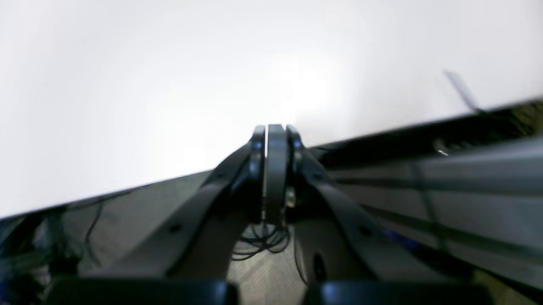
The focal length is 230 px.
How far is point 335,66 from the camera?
0.158m

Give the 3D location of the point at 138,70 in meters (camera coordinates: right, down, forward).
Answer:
(-0.098, -0.060, 0.163)

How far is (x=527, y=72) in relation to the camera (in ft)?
0.497

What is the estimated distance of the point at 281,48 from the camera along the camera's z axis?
0.160 meters

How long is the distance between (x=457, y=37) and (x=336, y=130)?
0.346 feet

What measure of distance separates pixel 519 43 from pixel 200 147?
22.9cm

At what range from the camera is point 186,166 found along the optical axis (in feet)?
0.517

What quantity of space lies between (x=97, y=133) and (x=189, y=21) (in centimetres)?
10.3

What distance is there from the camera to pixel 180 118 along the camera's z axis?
0.160 metres

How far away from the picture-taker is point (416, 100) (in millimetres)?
154

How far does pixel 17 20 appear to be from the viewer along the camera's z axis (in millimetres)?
169

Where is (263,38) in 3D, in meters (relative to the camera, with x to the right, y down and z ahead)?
(-0.009, -0.082, 0.161)

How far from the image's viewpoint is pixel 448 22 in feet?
0.512

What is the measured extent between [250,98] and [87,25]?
133 millimetres

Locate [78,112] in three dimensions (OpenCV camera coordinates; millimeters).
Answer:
(-142, -30, 163)

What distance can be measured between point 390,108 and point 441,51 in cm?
5.3

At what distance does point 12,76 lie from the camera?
0.546 feet

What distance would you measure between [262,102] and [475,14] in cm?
15.9
